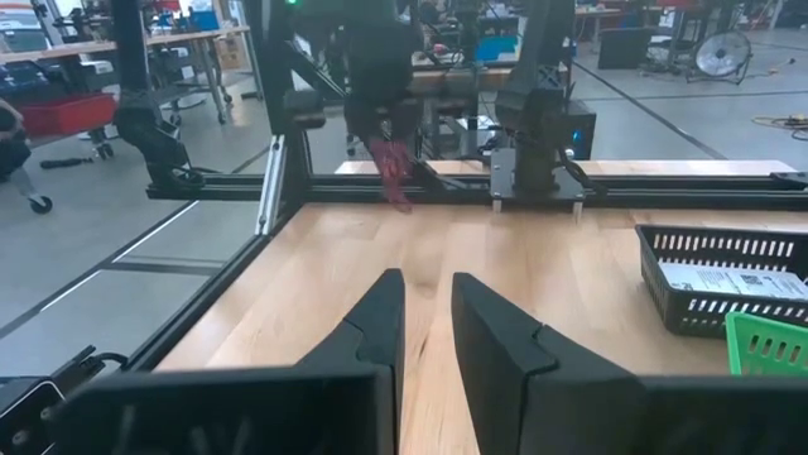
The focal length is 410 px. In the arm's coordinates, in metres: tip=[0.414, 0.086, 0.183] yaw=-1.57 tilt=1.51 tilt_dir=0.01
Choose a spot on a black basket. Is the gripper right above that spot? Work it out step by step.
Black basket: at (761, 250)
Where the gripper would land: below the picture
Gap right in the picture ≈ 0.314 m
Gap up in the picture ≈ 0.245 m
Picture right, in the arm's axes = (cos(yaw), sin(yaw)) = (cos(-1.57), sin(-1.57)) = (0.001, -1.000)
Picture up, in the arm's axes = (-sin(yaw), cos(yaw)) = (1.000, 0.001)
Move = gap right × picture right + gap up × picture up = 0.314 × (0.001, -1.000) + 0.245 × (1.000, 0.001) = (0.245, -0.314) m
New position = tip + move = (0.414, 0.086) + (0.245, -0.314) = (0.659, -0.228) m
Distance to move = √(0.245² + (-0.314)²) = 0.398 m
Lined up (within 0.02 m)? 0.398 ≥ 0.02, so no
